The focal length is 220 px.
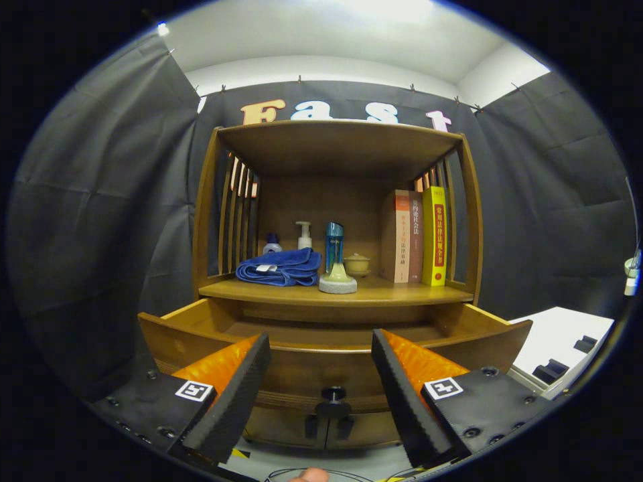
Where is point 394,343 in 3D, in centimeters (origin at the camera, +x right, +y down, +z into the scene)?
(4.8, 7.6, 12.2)

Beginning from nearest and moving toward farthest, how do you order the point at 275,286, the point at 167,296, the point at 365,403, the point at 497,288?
the point at 365,403
the point at 275,286
the point at 167,296
the point at 497,288

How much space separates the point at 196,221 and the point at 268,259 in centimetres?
21.1

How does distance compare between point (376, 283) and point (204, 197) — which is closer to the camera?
point (204, 197)

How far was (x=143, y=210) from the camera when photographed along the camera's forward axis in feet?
2.58

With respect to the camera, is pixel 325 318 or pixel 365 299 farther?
pixel 325 318

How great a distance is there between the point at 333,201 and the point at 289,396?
684 mm

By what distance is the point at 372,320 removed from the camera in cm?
52.5

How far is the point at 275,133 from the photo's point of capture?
0.46m

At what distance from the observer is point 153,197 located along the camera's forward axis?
85.1cm

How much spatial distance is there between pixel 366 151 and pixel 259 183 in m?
0.41

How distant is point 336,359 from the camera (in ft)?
0.66

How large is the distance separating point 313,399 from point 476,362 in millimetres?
222

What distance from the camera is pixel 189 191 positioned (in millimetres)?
1061

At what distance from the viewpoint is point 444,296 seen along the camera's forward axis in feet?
1.21

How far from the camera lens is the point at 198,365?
0.281 ft

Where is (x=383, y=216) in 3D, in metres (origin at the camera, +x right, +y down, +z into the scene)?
(0.208, -0.095, 0.713)

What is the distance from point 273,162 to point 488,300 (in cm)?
145.2

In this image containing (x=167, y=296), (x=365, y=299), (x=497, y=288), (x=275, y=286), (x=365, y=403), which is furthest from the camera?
(x=497, y=288)

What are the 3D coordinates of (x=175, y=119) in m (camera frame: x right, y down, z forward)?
(-0.899, -0.887, 0.925)

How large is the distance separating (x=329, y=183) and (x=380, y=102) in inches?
42.11

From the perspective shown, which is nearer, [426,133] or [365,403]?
[365,403]

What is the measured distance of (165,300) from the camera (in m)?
0.87
